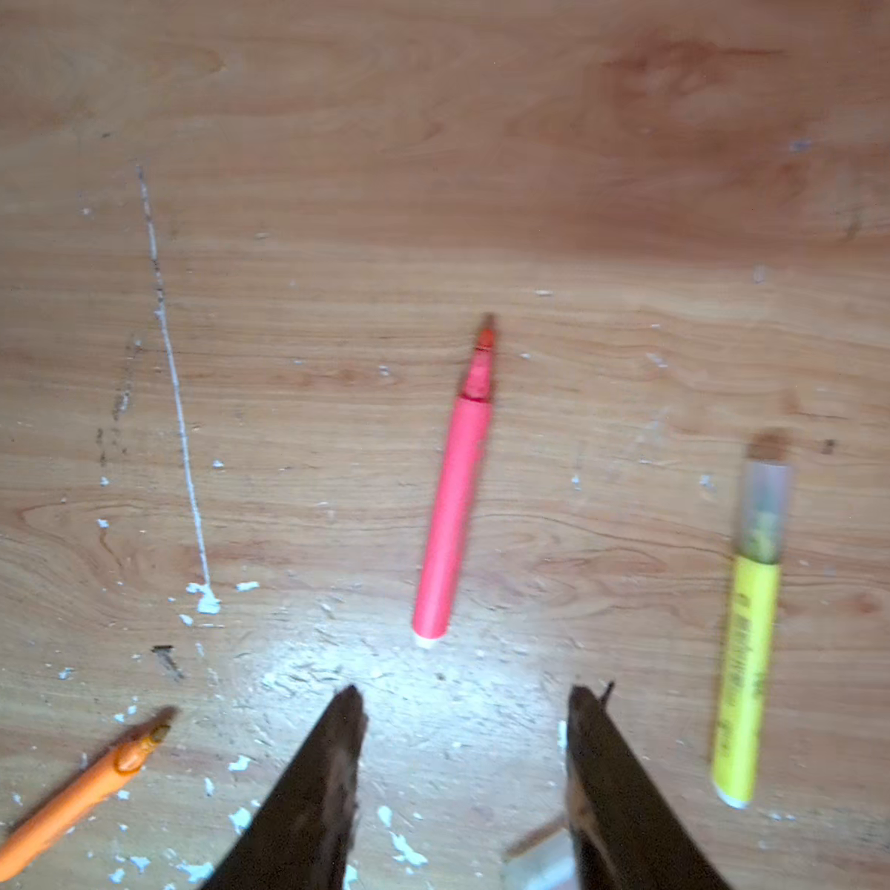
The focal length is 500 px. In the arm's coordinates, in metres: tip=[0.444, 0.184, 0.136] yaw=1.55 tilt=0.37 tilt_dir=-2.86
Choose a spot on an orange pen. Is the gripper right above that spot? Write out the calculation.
Orange pen: pixel (116, 767)
Where the gripper would land: (490, 525)
Offset right in the picture ≈ -0.170 m
Offset up in the picture ≈ -0.108 m
Picture right, in the arm's axes = (cos(yaw), sin(yaw)) = (cos(1.55), sin(1.55)) = (0.021, 1.000)
Picture up, in the arm's axes = (-sin(yaw), cos(yaw)) = (-1.000, 0.021)
Move = offset right × picture right + offset up × picture up = -0.170 × (0.021, 1.000) + (-0.108) × (-1.000, 0.021) = (0.104, -0.172) m
New position = tip + move = (0.444, 0.184) + (0.104, -0.172) = (0.548, 0.012) m
Length of the move = √(0.104² + (-0.172)²) = 0.201 m
Lined up (within 0.02 m)? 0.201 ≥ 0.02, so no
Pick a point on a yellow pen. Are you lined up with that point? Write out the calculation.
Yellow pen: pixel (769, 474)
Where the gripper would land: (490, 525)
Offset right in the picture ≈ 0.106 m
Offset up in the picture ≈ 0.024 m
Picture right, in the arm's axes = (cos(yaw), sin(yaw)) = (cos(1.55), sin(1.55)) = (0.021, 1.000)
Picture up, in the arm's axes = (-sin(yaw), cos(yaw)) = (-1.000, 0.021)
Move = offset right × picture right + offset up × picture up = 0.106 × (0.021, 1.000) + 0.024 × (-1.000, 0.021) = (-0.022, 0.107) m
New position = tip + move = (0.444, 0.184) + (-0.022, 0.107) = (0.422, 0.291) m
Length of the move = √((-0.022)² + 0.107²) = 0.109 m
Lined up (within 0.02 m)? 0.109 ≥ 0.02, so no
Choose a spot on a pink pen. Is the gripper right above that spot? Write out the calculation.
Pink pen: pixel (472, 403)
Where the gripper would land: (490, 525)
Offset right in the picture ≈ -0.006 m
Offset up in the picture ≈ 0.049 m
Picture right, in the arm's axes = (cos(yaw), sin(yaw)) = (cos(1.55), sin(1.55)) = (0.021, 1.000)
Picture up, in the arm's axes = (-sin(yaw), cos(yaw)) = (-1.000, 0.021)
Move = offset right × picture right + offset up × picture up = -0.006 × (0.021, 1.000) + 0.049 × (-1.000, 0.021) = (-0.049, -0.005) m
New position = tip + move = (0.444, 0.184) + (-0.049, -0.005) = (0.395, 0.179) m
Length of the move = √((-0.049)² + (-0.005)²) = 0.049 m
Lined up (within 0.02 m)? 0.049 ≥ 0.02, so no
